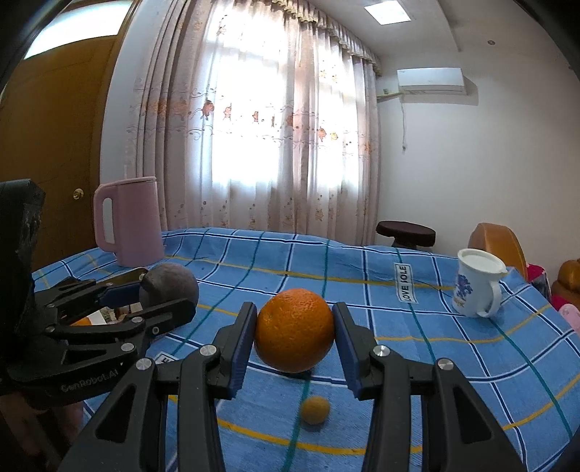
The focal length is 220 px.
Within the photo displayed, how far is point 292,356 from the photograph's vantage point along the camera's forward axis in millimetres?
98

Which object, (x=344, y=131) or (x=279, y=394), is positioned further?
(x=344, y=131)

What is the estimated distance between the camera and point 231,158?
3.991 feet

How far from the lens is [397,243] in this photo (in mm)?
1938

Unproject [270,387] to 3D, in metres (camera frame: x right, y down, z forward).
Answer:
(-0.022, 0.136, 0.190)

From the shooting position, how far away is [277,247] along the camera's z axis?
0.482 metres

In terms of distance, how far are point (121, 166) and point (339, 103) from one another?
6.029 ft

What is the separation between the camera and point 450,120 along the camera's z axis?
1628mm

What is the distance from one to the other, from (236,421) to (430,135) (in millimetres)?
2711

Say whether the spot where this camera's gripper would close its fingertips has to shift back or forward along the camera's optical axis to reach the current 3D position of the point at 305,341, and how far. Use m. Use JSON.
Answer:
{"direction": "back", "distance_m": 0.031}

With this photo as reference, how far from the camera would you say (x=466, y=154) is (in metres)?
1.617

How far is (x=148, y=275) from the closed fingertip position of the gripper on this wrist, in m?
0.110

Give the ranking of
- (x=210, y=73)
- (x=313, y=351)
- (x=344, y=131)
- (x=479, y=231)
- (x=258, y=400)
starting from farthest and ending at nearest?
(x=344, y=131), (x=479, y=231), (x=210, y=73), (x=258, y=400), (x=313, y=351)

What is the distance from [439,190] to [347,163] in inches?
41.73

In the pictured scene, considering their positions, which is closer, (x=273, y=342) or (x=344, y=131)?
(x=273, y=342)

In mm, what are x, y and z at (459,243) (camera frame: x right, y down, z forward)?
(1778, -66, 1876)

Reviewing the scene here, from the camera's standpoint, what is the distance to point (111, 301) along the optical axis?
132mm

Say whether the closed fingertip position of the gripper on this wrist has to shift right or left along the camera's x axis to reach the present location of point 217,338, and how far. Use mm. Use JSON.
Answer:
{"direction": "left", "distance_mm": 33}

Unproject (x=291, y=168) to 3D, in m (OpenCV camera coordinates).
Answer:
(-0.005, -0.555, 1.454)

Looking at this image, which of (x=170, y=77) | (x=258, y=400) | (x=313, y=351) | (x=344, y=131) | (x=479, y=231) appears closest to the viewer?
(x=313, y=351)

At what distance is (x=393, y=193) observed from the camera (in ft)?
7.707

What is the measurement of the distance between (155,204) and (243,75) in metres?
1.165

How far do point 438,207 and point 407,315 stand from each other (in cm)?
226.6

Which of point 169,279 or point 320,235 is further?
point 320,235

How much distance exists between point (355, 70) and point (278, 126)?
4.533 ft

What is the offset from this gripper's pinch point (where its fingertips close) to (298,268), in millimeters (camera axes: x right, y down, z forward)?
(10, 0, 316)

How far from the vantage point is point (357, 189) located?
2.098 m
